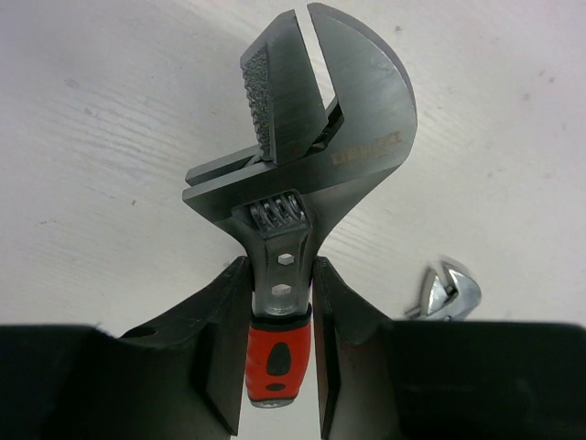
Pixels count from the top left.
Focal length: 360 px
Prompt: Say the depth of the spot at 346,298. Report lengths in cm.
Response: 9.6 cm

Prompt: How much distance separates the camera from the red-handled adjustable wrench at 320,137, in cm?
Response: 9.7 cm

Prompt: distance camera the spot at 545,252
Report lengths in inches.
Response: 9.6 in

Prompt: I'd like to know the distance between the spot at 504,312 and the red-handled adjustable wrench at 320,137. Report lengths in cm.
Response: 23.5 cm

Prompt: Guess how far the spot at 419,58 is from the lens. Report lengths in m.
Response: 0.180 m

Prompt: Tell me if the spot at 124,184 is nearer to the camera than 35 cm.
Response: yes

